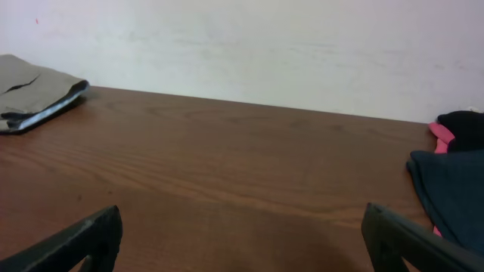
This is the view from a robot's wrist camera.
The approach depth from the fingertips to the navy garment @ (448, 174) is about 23 centimeters.
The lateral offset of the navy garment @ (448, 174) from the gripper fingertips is 31 centimeters right.
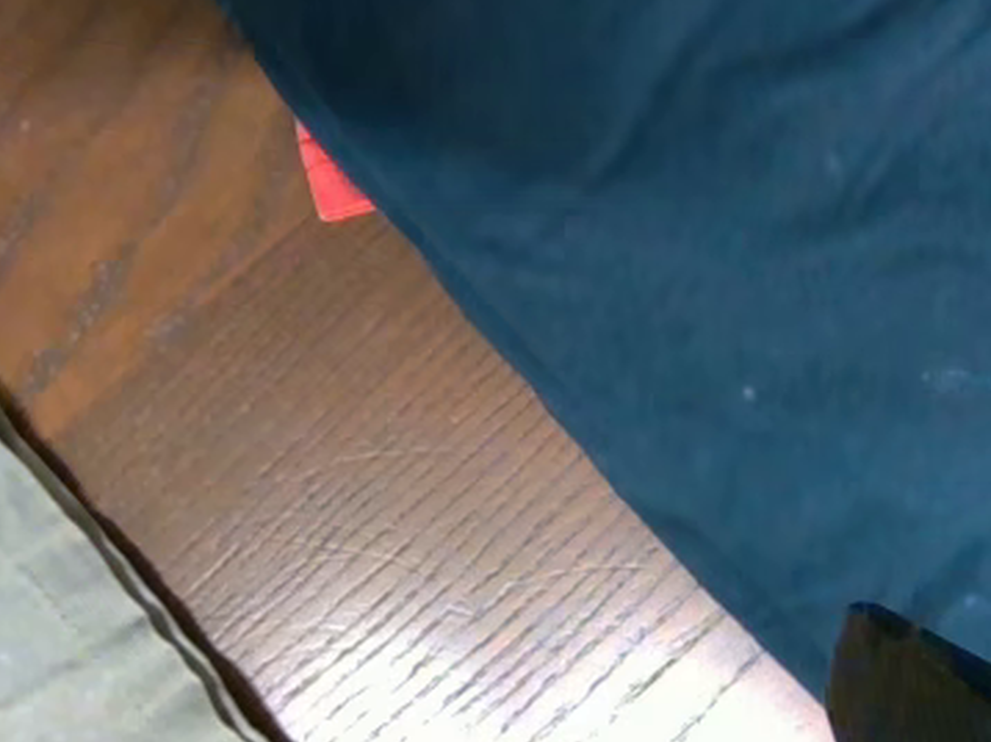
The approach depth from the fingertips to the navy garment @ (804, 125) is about 13 centimeters.
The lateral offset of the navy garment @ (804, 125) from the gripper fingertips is 10 centimeters right.
